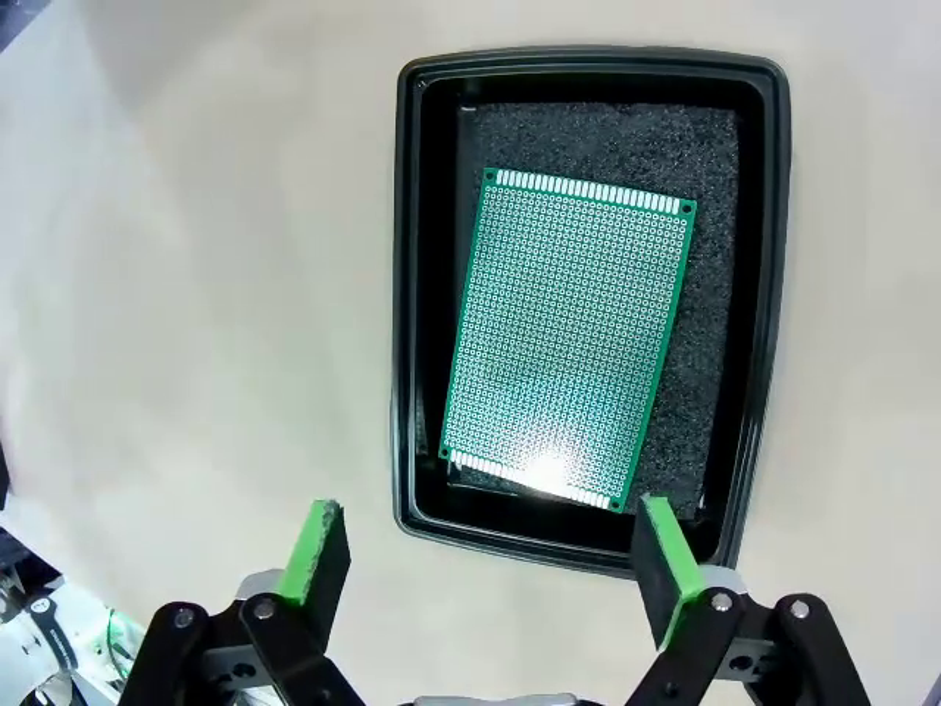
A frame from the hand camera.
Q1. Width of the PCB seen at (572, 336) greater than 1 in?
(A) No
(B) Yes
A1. (B) Yes

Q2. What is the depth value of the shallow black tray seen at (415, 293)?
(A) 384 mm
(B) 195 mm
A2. (B) 195 mm

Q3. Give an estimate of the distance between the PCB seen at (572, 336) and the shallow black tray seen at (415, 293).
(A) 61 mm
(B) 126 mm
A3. (A) 61 mm

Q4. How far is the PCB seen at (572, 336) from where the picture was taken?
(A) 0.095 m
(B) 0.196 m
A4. (B) 0.196 m

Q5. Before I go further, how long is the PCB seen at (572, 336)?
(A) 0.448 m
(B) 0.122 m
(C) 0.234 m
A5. (B) 0.122 m

